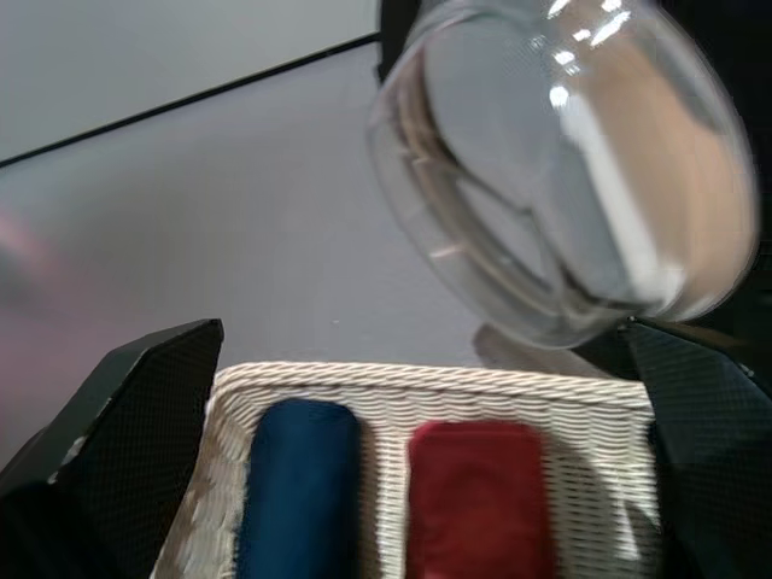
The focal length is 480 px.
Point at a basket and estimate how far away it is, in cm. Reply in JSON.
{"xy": [594, 422], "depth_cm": 29.4}
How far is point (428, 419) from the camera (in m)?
0.323
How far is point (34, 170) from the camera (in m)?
2.002
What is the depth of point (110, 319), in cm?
115.4
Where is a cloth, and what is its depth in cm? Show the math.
Location: (322, 503)
Edges: (247, 488), (357, 490)
Apparent size = √((357 − 247)² + (490 − 488)²) = 110 px
Actual size ≈ 7.4 cm
Distance from the camera = focal length × actual size ÷ apparent size = 480 × 7.4 ÷ 110 = 32.3 cm
